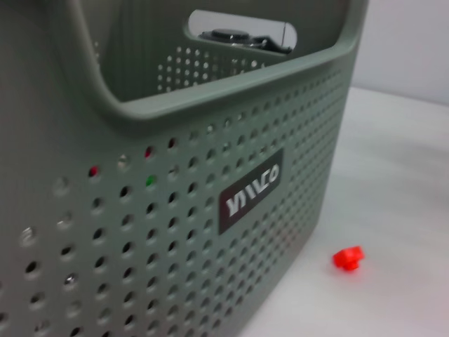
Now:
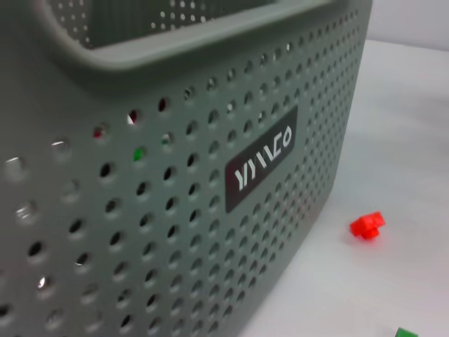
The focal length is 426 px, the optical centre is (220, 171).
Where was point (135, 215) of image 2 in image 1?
[143, 229]
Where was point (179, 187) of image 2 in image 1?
[180, 210]
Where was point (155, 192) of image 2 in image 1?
[160, 212]
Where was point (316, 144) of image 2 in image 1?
[301, 181]
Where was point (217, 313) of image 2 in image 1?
[206, 324]
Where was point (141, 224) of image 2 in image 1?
[147, 237]
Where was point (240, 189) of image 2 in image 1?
[231, 215]
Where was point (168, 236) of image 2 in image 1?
[169, 250]
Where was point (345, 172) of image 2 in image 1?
[332, 209]
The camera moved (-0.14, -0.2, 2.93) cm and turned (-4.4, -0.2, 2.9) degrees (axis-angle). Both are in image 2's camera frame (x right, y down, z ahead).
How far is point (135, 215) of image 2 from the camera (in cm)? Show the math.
In image 1: (143, 229)
Lens distortion: small
With the camera's turn undone = (143, 229) rotated by (4.4, 0.2, -2.9) degrees = (147, 200)
Shift in y = 200 − 215 = -15 px
Pixels from centre = 200 − 171 = 29 px
Depth = (focal length × move down − pixels from centre × move ahead) / shift = (426 × (-0.2) − 29 × 2.93) / (-15) = (-85.2 − 84.97) / (-15) = -170.17 / (-15) = 11.3 cm
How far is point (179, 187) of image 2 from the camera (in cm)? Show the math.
In image 1: (180, 210)
Lens distortion: small
With the camera's turn undone = (180, 210) rotated by (4.4, 0.2, -2.9) degrees = (183, 179)
Shift in y = 179 − 187 = -8 px, too small to triangulate
Estimated depth ≈ 12.7 cm
